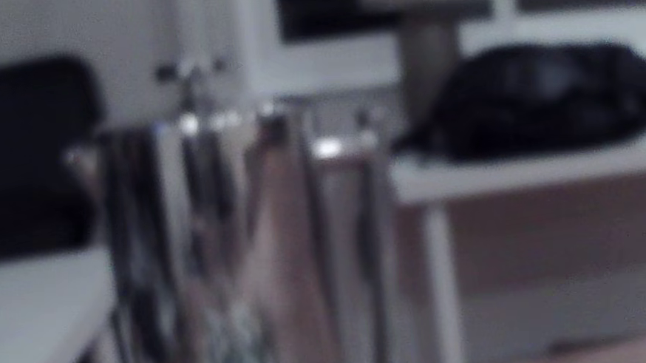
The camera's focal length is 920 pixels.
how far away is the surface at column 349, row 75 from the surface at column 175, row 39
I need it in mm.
299 mm
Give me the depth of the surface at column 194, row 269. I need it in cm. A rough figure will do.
31 cm
